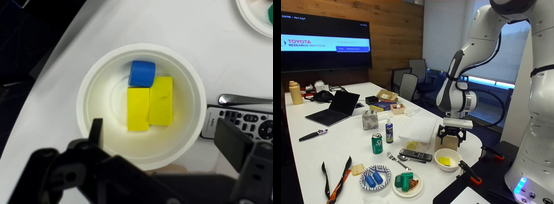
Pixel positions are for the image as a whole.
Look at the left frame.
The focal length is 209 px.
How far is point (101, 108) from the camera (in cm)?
28.6
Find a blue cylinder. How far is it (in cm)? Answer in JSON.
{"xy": [142, 73], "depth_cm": 26.4}
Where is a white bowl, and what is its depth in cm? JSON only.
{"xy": [103, 96], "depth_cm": 29.1}
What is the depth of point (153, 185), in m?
0.078
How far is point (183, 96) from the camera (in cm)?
27.2
